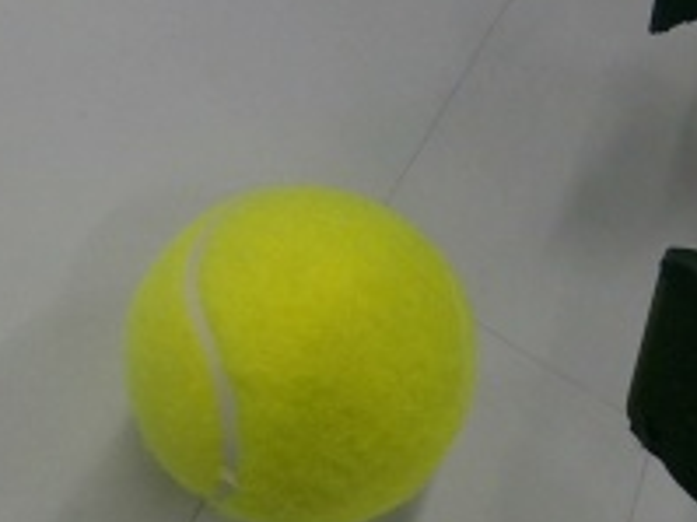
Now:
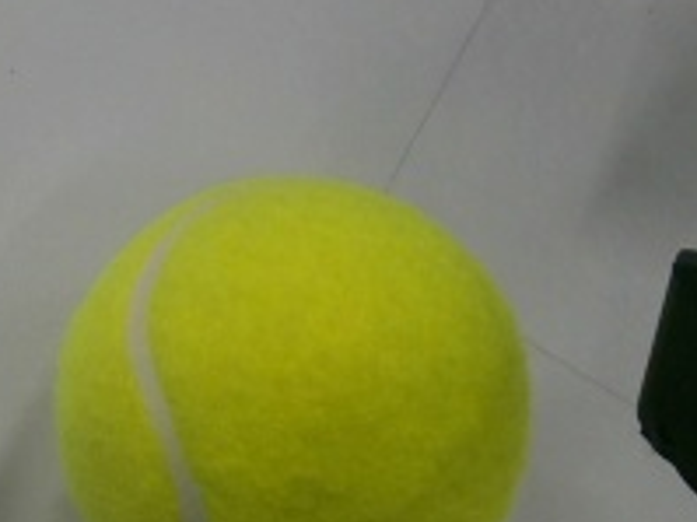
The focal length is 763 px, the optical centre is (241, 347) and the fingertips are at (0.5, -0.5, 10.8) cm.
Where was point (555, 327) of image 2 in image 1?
[517, 323]
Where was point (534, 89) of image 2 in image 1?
[506, 135]
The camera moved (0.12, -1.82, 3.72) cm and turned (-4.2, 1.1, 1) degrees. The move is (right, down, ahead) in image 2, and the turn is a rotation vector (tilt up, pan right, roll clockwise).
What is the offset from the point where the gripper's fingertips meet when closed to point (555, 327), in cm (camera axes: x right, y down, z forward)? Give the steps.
In image 1: (517, 323)
Lens distortion: small
Corrected for the turn = (517, 323) rotated by (4.2, -1.1, -1) degrees = (501, 262)
Parallax in y = 262 - 327 = -65 px
Pixels from centre = 262 - 347 = -85 px
Depth = (focal length * move down - pixels from centre * move ahead) / parallax = (763 * (-1.82) - (-85) * 3.72) / (-65) = (-1388.66 - (-316.2)) / (-65) = -1072.46 / (-65) = 16.5 cm
Right of the camera = (x - centre x) * depth / focal length = (555 - 241) * 16.5 / 763 = 6.8 cm
Down from the camera = (y - centre y) * depth / focal length = (327 - 347) * 16.5 / 763 = -0.4 cm
From the fingertips = (right, down, depth) - fingertips = (6.8, -0.4, 16.5) - (0.5, -0.5, 10.8) = (6.3, 0.1, 5.7) cm
If I closed now, would that point be between the fingertips? no
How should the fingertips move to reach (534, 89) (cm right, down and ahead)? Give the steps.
In image 1: (506, 135)
Lens distortion: small
Corrected for the turn = (506, 135) rotated by (4.2, -1.1, -1) degrees = (491, 70)
Parallax in x = 491 - 534 = -43 px
Pixels from centre = 491 - 241 = 250 px
Depth = (focal length * move right - pixels from centre * move ahead) / parallax = (763 * 0.12 - 250 * 3.72) / (-43) = (91.56 - 930) / (-43) = -838.44 / (-43) = 19.5 cm
Right of the camera = (x - centre x) * depth / focal length = (534 - 241) * 19.5 / 763 = 7.5 cm
Down from the camera = (y - centre y) * depth / focal length = (89 - 347) * 19.5 / 763 = -6.6 cm
From the fingertips = (right, down, depth) - fingertips = (7.5, -6.6, 19.5) - (0.5, -0.5, 10.8) = (7.0, -6.1, 8.7) cm
If I closed now, would that point be between the fingertips? no
